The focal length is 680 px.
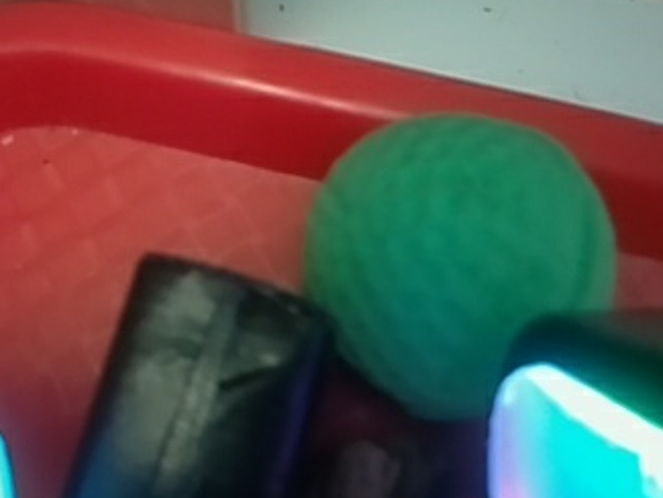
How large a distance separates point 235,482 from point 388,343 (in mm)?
25

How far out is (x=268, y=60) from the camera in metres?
0.108

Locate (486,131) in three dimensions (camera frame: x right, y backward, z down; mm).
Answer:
(20, -87, -15)

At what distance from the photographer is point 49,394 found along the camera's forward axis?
0.364 feet

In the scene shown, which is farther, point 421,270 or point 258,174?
point 258,174

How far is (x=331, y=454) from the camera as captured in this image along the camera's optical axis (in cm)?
9.1

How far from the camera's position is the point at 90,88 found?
11.2 centimetres

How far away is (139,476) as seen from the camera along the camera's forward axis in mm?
70

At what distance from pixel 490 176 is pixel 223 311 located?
3.5cm

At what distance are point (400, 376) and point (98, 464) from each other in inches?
1.45

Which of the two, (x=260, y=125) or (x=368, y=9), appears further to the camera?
(x=368, y=9)

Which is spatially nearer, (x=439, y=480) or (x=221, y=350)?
(x=221, y=350)

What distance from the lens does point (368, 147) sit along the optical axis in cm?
9.1

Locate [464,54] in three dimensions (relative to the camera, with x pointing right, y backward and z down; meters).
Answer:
(0.028, -0.139, -0.040)

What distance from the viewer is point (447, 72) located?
0.451ft

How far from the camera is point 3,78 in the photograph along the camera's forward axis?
0.110 metres

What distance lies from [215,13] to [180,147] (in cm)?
2.6

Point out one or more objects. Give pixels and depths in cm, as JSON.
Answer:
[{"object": "green ball", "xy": [464, 258], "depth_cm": 8.0}, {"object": "black box", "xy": [176, 454], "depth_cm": 7.0}]
